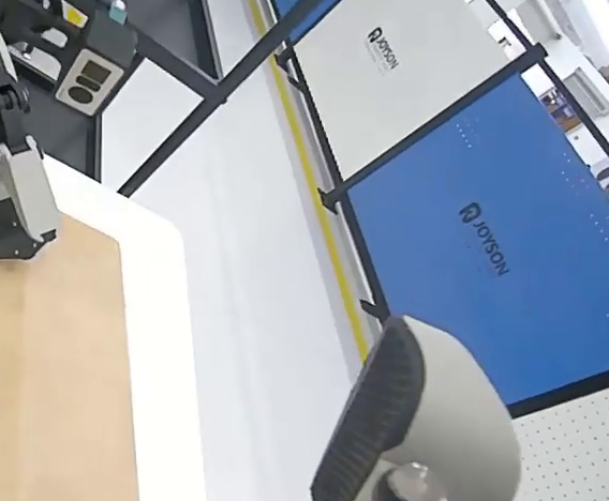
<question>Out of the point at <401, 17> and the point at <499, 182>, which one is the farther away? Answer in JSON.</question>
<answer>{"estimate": "point at <401, 17>"}</answer>
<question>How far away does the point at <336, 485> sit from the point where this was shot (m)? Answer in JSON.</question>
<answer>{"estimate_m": 0.09}</answer>
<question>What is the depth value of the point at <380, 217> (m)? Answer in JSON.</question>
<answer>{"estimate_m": 2.91}</answer>
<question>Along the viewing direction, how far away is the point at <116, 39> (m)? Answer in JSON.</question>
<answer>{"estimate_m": 0.30}</answer>
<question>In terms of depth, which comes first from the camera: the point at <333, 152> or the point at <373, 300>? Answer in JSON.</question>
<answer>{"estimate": "point at <373, 300>"}</answer>
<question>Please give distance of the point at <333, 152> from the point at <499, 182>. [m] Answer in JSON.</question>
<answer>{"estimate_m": 0.91}</answer>
